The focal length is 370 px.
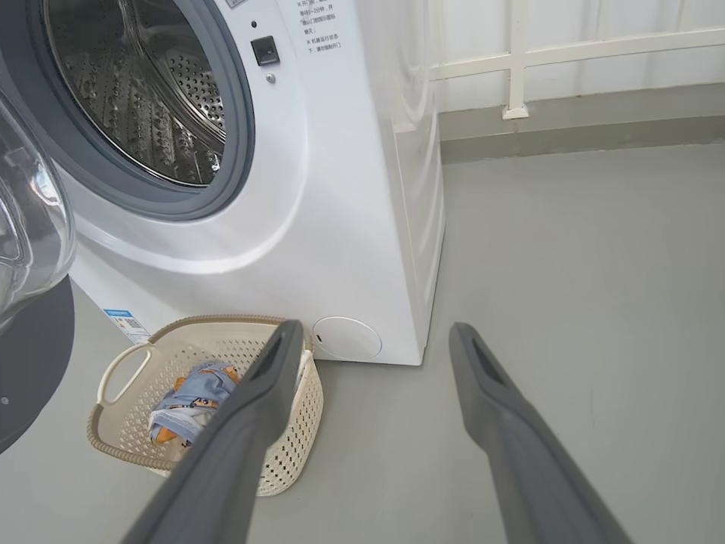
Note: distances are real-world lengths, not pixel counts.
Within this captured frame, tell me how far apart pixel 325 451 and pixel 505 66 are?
1.021 metres

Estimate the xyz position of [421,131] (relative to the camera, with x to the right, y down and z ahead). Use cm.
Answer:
(8.4, -19.7, 52.4)

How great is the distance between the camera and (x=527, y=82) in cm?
112.3

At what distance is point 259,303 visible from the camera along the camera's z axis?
1.791ft

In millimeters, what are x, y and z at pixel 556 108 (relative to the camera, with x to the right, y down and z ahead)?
(565, -475, 1074)

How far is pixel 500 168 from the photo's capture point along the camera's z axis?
3.330 ft

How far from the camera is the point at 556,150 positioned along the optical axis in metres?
1.001

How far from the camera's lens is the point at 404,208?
1.401ft

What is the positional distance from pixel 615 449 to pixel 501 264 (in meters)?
0.368

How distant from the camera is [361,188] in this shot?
0.379 metres

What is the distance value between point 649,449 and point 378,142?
0.459 meters

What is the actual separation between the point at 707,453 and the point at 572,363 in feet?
0.562

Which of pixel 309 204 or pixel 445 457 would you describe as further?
pixel 445 457

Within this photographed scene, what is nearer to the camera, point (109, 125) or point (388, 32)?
point (388, 32)

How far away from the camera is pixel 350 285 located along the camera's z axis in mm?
475

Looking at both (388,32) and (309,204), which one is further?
(309,204)

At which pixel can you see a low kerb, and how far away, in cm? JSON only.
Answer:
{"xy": [635, 121], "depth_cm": 91.1}

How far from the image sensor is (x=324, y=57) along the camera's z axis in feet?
1.003

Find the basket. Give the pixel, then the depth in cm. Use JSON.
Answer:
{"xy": [212, 324], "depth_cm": 58.0}
